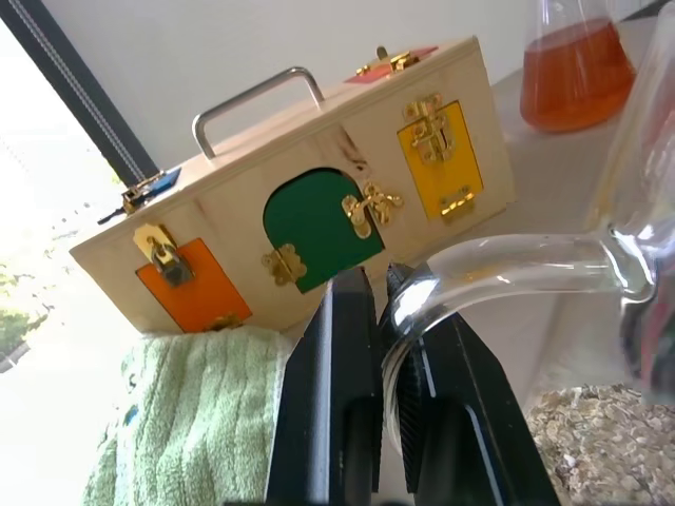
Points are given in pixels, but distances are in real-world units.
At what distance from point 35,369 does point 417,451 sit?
0.507m

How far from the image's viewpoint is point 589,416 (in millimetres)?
152

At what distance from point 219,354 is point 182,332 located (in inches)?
2.04

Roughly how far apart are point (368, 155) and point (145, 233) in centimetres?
14.1

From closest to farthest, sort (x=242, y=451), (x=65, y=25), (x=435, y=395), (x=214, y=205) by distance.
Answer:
(x=435, y=395)
(x=242, y=451)
(x=214, y=205)
(x=65, y=25)

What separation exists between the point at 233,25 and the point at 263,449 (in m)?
0.519

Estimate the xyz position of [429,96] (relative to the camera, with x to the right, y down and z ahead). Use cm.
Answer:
(5.6, -9.8, 25.4)

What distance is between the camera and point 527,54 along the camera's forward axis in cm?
40.3

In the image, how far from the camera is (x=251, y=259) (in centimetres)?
26.6

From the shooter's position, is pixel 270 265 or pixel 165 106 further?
pixel 165 106

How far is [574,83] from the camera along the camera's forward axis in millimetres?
356

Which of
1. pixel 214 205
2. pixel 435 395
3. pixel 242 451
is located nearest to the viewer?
pixel 435 395

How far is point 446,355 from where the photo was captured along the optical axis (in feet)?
0.223

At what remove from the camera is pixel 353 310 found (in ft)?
0.240

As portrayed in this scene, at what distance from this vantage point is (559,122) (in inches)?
15.05

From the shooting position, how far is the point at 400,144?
263 millimetres

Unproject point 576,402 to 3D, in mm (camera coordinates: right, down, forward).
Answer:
(90, 55, 157)

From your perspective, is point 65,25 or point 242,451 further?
point 65,25

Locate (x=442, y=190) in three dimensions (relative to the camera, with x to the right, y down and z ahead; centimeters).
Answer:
(7.1, -4.5, 28.4)

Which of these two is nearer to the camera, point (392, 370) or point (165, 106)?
point (392, 370)

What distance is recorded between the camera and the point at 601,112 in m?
0.358

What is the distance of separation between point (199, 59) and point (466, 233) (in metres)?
0.420

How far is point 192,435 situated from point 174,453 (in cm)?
1.1
